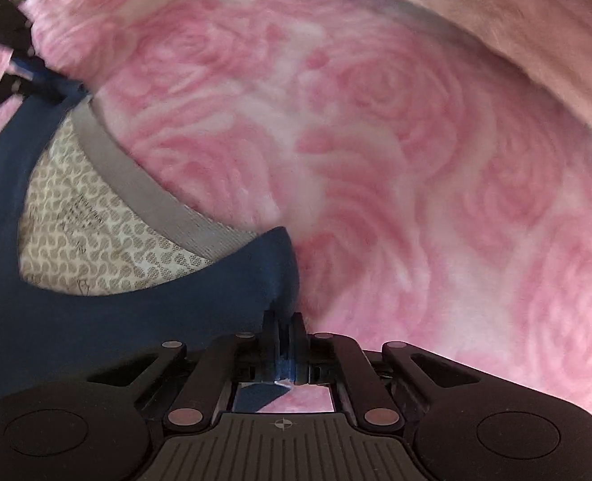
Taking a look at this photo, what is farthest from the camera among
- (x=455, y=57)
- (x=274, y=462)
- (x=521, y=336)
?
(x=455, y=57)

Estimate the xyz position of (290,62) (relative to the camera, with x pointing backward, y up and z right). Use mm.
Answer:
(-188, 111, -2)

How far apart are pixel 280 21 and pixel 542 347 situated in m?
0.262

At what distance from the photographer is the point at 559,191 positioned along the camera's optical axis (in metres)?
0.163

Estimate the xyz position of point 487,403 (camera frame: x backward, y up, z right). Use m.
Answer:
(-0.055, -0.033, 0.040)

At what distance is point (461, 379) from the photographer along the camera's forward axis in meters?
0.068

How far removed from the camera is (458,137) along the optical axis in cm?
17.4

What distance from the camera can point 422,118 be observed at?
17.7 cm

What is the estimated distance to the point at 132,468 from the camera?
40 mm

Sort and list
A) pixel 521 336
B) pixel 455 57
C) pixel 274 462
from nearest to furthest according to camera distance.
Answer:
1. pixel 274 462
2. pixel 521 336
3. pixel 455 57

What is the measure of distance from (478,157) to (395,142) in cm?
5.2

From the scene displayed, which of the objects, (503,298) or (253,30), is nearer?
(503,298)

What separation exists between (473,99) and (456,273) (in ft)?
0.380

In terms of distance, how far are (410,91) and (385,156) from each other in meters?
0.051

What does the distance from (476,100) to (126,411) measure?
234mm

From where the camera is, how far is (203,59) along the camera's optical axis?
7.67 inches

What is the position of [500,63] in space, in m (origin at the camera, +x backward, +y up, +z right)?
(-0.193, 0.133, 0.157)

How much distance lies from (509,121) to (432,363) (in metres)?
0.183

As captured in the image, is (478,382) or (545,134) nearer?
(478,382)

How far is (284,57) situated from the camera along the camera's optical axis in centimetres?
18.9

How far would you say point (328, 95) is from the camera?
0.181m

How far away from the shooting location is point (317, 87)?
18.2 cm
